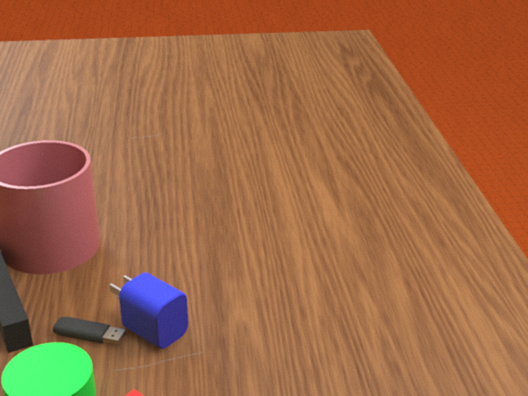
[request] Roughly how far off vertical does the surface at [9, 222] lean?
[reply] 0 degrees
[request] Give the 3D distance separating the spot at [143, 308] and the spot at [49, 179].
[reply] 18.5 cm
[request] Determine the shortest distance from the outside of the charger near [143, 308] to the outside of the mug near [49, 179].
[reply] 6.7 cm
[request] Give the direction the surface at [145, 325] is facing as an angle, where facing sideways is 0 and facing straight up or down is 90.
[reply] 0 degrees
